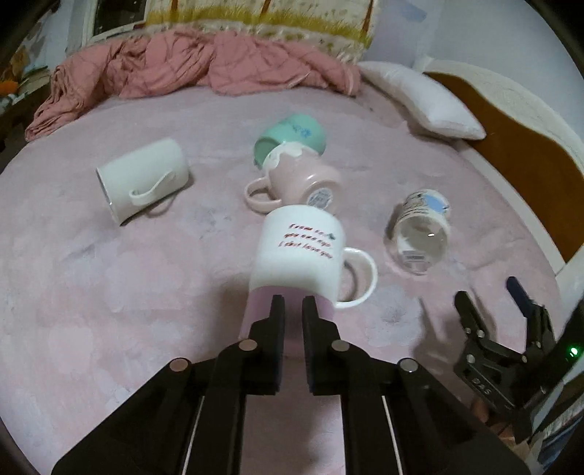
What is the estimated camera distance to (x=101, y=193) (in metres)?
0.237

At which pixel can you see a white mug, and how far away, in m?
[142, 179], 0.201 m

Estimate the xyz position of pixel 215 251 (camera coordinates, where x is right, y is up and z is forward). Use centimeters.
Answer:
(-7.7, -0.7, 21.9)

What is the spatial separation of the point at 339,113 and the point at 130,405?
2.569 ft

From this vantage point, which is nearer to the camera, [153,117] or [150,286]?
[150,286]

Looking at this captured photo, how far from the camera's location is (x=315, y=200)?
0.248 m

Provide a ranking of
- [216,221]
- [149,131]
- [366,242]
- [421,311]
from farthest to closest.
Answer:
[149,131]
[366,242]
[216,221]
[421,311]

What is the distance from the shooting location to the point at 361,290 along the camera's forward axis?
220 mm

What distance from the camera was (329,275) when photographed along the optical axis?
0.142 metres

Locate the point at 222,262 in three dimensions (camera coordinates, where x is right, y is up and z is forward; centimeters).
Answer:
(-6.7, -1.8, 21.2)

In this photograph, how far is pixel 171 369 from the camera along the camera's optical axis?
0.204 ft

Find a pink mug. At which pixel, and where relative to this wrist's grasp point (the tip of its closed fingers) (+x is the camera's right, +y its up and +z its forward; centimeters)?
(299, 183), offset (1.0, 10.0, 10.2)

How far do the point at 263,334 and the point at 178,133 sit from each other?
461 mm

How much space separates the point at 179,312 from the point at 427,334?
9.48 inches

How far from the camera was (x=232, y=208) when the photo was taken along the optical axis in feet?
0.880

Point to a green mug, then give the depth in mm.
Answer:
[292,137], 287 mm

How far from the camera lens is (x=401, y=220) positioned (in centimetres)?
24.7

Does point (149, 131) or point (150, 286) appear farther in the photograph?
point (149, 131)

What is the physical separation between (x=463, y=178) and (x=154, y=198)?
31.62 inches

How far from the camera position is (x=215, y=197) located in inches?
10.87
